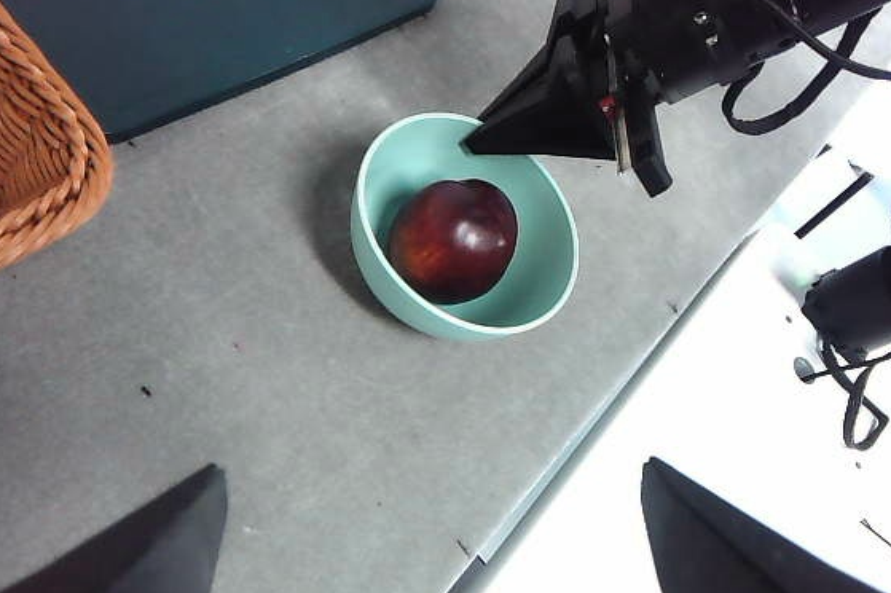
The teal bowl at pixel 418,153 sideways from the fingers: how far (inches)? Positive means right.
-0.4
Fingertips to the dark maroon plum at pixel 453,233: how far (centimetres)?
22.9
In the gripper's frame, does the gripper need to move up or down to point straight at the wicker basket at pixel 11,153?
up
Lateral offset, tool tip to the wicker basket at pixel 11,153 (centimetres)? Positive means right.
-16.7
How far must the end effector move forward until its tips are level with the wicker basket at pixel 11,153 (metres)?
0.182
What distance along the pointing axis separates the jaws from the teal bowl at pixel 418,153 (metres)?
0.278
